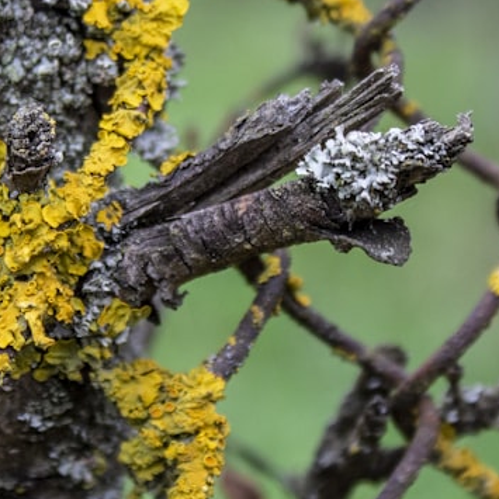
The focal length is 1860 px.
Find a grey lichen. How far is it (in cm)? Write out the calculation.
Location: (381, 163)
Edges: (307, 184), (470, 137)
Size in the image = sqrt((470 - 307)^2 + (184 - 137)^2) = 170 px
Real size ≈ 3.3 cm
Distance = focal length * real size / size in the image = 1860 * 3.3 / 170 = 36.1 cm
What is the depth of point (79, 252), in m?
0.401
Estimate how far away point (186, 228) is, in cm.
39.5
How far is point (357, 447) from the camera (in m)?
0.481
